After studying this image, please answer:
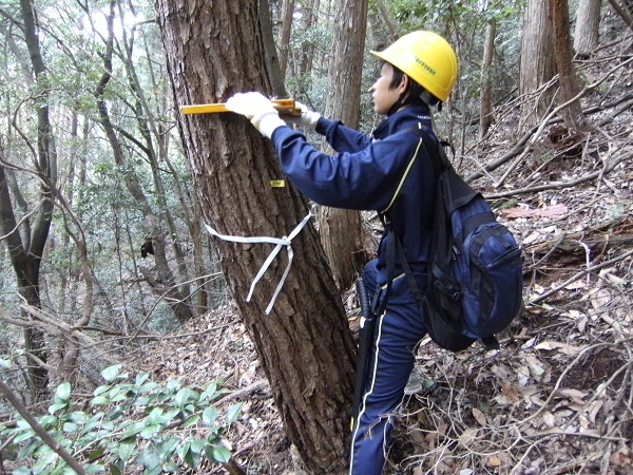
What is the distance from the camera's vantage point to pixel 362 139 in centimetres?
280

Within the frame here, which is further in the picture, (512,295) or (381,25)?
(381,25)

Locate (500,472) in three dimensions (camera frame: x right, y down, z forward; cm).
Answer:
(91, 116, 239)

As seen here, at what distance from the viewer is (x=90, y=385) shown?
592 centimetres

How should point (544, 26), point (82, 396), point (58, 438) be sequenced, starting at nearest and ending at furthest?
point (58, 438) → point (82, 396) → point (544, 26)

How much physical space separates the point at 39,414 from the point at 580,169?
20.5 ft

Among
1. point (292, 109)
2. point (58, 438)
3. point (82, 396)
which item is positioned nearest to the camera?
point (58, 438)

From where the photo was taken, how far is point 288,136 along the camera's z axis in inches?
80.7

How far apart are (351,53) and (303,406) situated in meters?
3.18

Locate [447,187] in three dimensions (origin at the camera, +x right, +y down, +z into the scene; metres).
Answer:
(0.61, -0.23, 2.23)

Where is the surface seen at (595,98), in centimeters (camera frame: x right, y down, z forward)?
(367, -183, 635)

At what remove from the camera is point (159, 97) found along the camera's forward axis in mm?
15945

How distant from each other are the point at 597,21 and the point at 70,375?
9.30 m

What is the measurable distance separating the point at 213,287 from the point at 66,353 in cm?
463

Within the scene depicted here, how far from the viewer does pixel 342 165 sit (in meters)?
2.02

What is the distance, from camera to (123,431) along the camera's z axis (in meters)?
2.26

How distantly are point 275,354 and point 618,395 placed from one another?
1.69 meters

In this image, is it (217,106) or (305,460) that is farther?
(305,460)

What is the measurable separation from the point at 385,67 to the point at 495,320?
1306mm

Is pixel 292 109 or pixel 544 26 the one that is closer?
pixel 292 109

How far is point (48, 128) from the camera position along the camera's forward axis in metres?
10.9

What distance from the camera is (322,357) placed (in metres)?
2.63

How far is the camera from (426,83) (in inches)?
88.0
